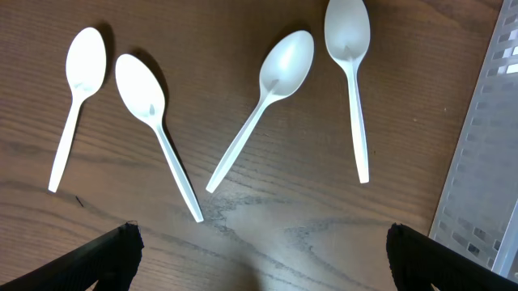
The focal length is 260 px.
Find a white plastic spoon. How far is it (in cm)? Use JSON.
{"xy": [285, 69], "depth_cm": 22.4}
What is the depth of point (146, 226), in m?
0.27
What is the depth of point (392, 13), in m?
0.22
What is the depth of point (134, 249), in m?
0.09
